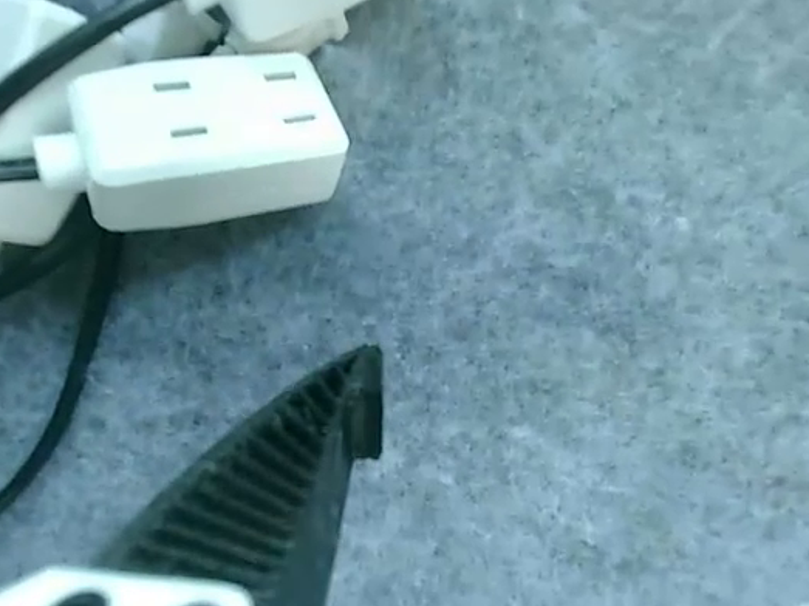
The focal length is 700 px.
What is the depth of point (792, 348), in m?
0.16
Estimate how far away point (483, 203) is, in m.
0.17
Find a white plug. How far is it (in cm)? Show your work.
Pixel: (198, 141)
Opposite edges: (38, 162), (338, 121)
Span in the image = √((338 - 38)² + (162 - 121)²) = 303 px
Physical span ≈ 5.6 cm
Depth = focal length · physical span / span in the image = 700 · 5.6 / 303 = 12.9 cm
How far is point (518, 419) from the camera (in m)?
0.16
